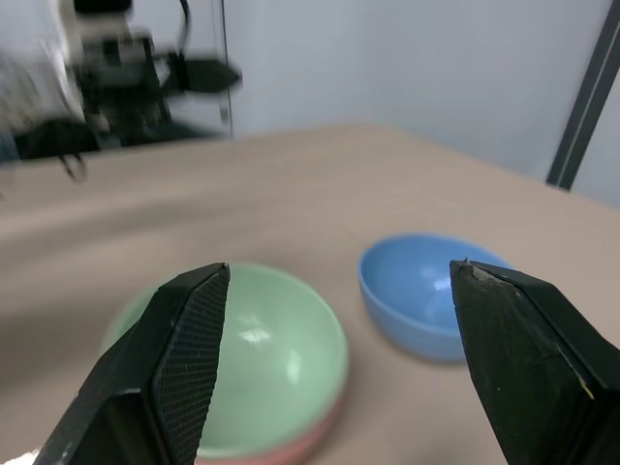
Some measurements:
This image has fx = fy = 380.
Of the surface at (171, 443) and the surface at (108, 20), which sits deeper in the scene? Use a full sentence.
From the camera's viewpoint, the farther of the surface at (171, 443) and the surface at (108, 20) is the surface at (108, 20).

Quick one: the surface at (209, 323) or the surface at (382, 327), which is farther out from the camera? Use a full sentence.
Between the surface at (209, 323) and the surface at (382, 327), the one that lies farther from the camera is the surface at (382, 327).

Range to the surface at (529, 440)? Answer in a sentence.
The distance from the camera to the surface at (529, 440) comes out to 0.066 meters.

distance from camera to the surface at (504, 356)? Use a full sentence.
From where the picture was taken, the surface at (504, 356) is about 0.073 meters away.

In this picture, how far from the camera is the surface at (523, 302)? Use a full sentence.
The surface at (523, 302) lies at roughly 0.070 meters from the camera.

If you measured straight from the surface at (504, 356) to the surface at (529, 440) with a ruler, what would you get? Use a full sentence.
The real-world distance between the surface at (504, 356) and the surface at (529, 440) is approximately 0.014 meters.

